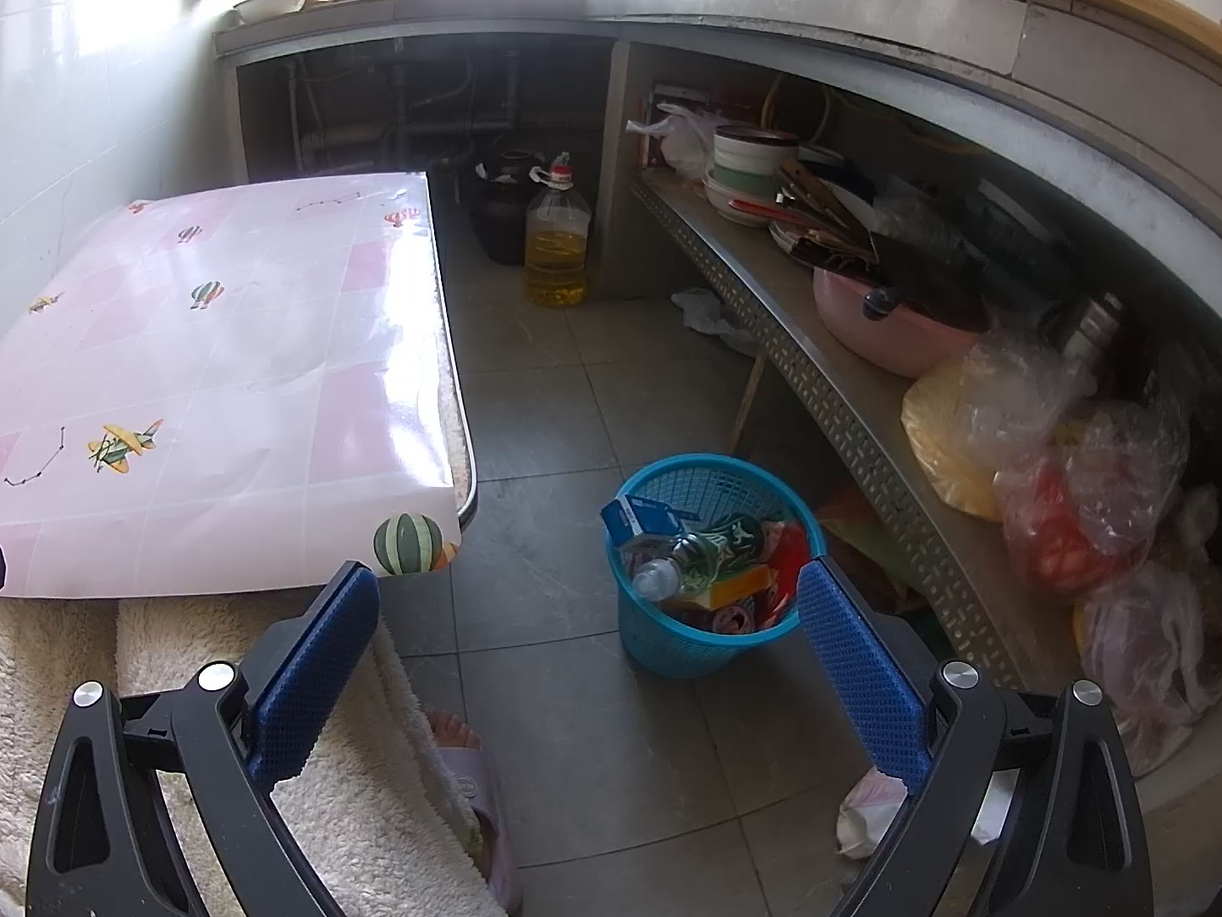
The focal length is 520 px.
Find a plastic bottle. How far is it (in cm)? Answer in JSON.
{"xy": [559, 217], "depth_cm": 111.1}
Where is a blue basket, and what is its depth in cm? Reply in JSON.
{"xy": [710, 488], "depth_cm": 62.7}
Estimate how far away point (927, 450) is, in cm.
41.5
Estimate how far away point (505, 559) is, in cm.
72.6
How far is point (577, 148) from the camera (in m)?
1.418
